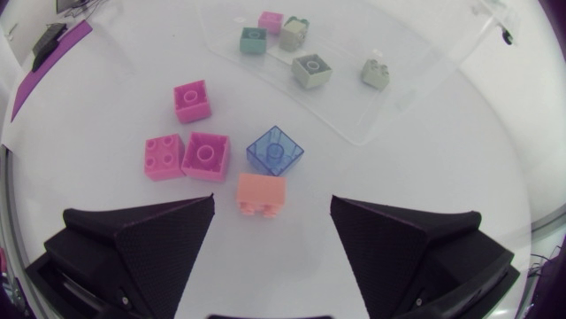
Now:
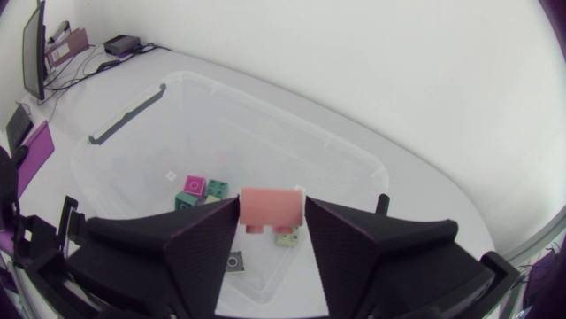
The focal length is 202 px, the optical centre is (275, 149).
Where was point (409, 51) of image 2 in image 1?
out of view
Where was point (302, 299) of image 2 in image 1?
[398, 152]
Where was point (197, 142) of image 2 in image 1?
out of view
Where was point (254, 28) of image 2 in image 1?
out of view
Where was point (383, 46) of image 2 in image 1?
out of view
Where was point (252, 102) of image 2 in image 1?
out of view
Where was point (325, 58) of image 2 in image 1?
out of view
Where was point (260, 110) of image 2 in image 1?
out of view
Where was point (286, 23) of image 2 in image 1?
out of view
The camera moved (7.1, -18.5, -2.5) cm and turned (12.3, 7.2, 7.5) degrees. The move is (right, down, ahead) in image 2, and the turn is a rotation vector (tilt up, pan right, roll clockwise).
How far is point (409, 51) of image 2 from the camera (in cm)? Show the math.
Match in image 1: out of view, so can't triangulate
Estimated depth ~ 32.8 cm
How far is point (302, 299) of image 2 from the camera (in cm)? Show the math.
Match in image 1: (398, 152)
Lens distortion: too large to triangulate
Estimated depth ~ 22.7 cm
